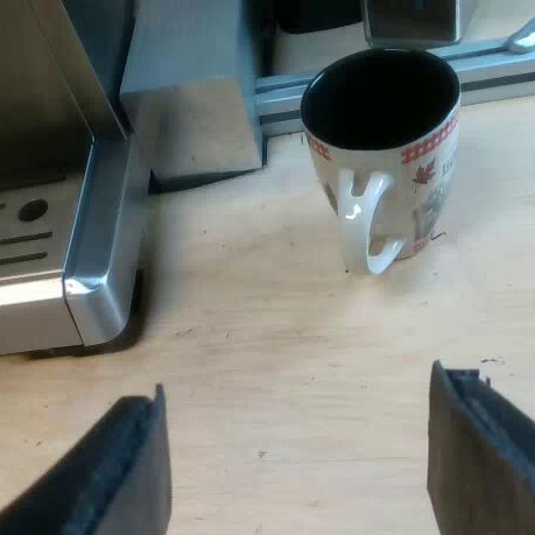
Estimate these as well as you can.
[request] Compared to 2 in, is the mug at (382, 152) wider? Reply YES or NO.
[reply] YES
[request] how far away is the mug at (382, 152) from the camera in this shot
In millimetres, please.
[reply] Approx. 342 mm
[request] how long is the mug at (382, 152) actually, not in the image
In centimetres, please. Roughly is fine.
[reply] Approx. 12 cm
